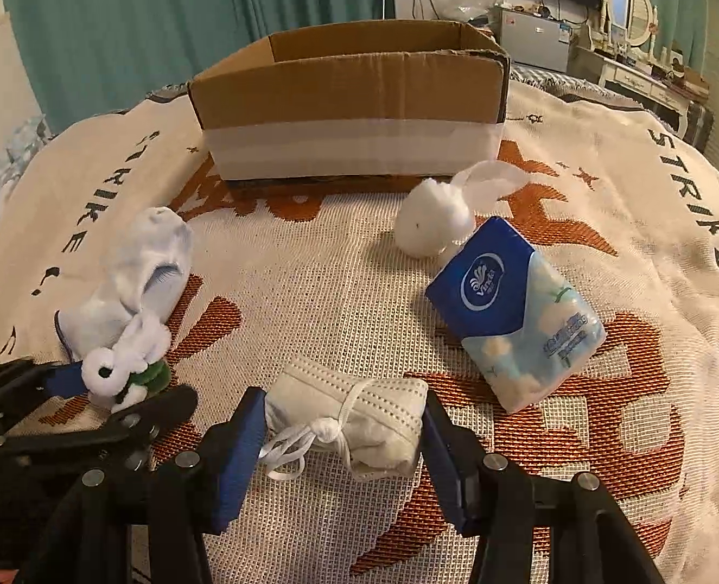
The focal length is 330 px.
How far off is the folded white face mask at x=349, y=413 from whoever took this picture? 95 mm
Can you tell if the fluffy white ball at x=431, y=219 is closer to the camera than the cardboard box at x=349, y=106? Yes
What distance is there between the bed blanket at x=330, y=281 and the fluffy white ball at x=431, y=219? 65 mm
What is the depth value of the bed blanket at x=330, y=281? 184 mm
Report the depth value at the blue tissue pack at x=518, y=321. 119 mm
quick q: point x=163, y=247 under 300 mm from the cam? Yes
Work out which of point x=216, y=139 and point x=375, y=475 is closer to the camera. Point x=375, y=475
What's the range from the camera to point x=356, y=74? 167 mm
